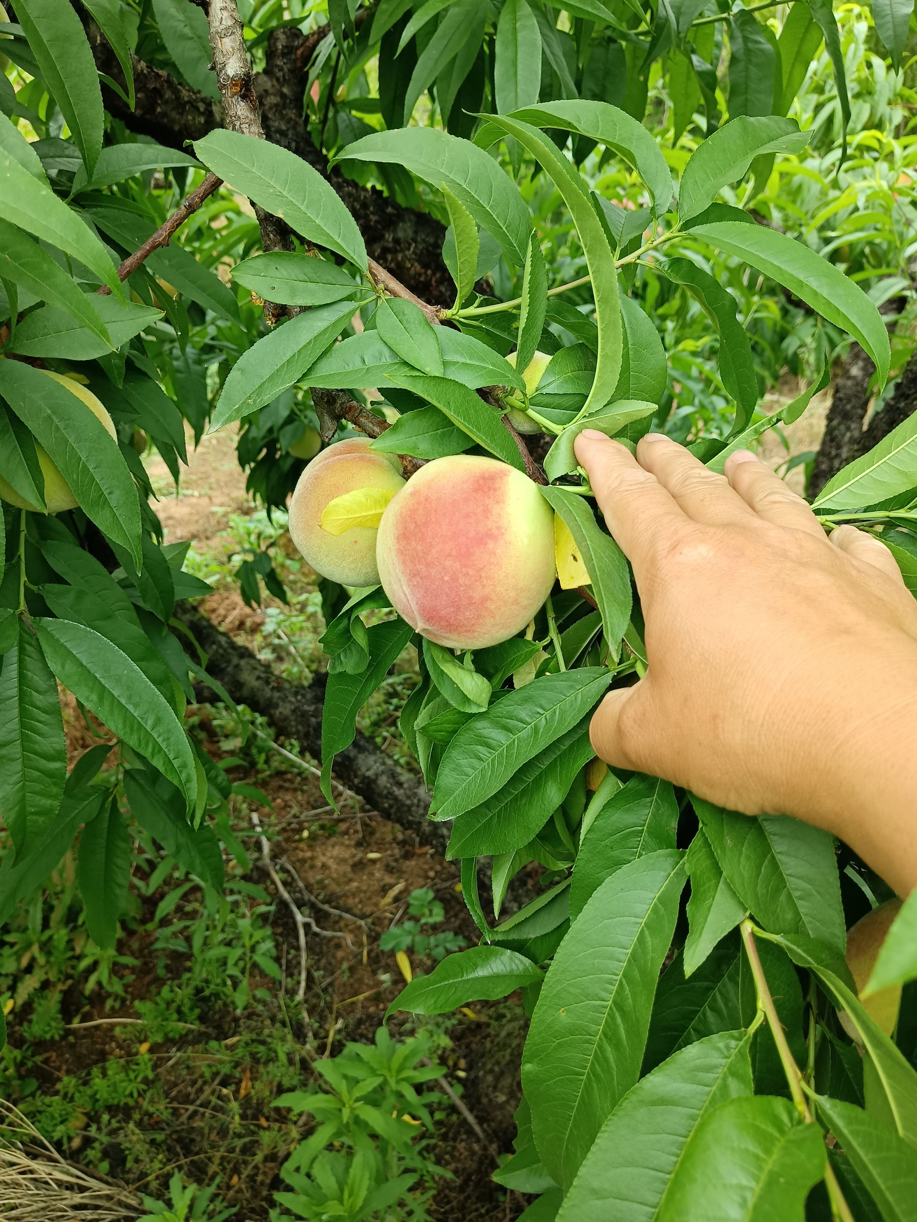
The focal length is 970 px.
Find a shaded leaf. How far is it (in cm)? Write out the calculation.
Position in the image: (598, 1009)
Edge pixels: (547, 1166), (652, 853)
Span in pixels = √((652 - 547)² + (1166 - 853)²) = 330 px
Physical span ≈ 10.3 cm
Depth = focal length · physical span / span in pixels = 970 · 10.3 / 330 = 30.3 cm
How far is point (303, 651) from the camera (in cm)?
150.7
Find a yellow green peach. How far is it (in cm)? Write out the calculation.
Position in the image: (327, 489)
Edge pixels: (332, 579), (350, 441)
Span in pixels = √((350 - 332)² + (579 - 441)²) = 139 px
Physical span ≈ 5.7 cm
Depth = focal length · physical span / span in pixels = 970 · 5.7 / 139 = 39.8 cm
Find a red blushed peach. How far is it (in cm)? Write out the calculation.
Position in the image: (467, 550)
Edge pixels: (462, 648), (470, 455)
Span in pixels = √((470 - 462)² + (648 - 455)²) = 193 px
Physical span ≈ 6.7 cm
Depth = focal length · physical span / span in pixels = 970 · 6.7 / 193 = 33.7 cm
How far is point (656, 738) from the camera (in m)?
0.31
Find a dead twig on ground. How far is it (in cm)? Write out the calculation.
Position in the image: (289, 903)
Edge pixels: (252, 810), (306, 1023)
Span in pixels = √((306 - 252)² + (1023 - 810)²) = 220 px
Physical span ≈ 23.6 cm
Depth = focal length · physical span / span in pixels = 970 · 23.6 / 220 = 104.1 cm
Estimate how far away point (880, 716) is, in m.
0.26
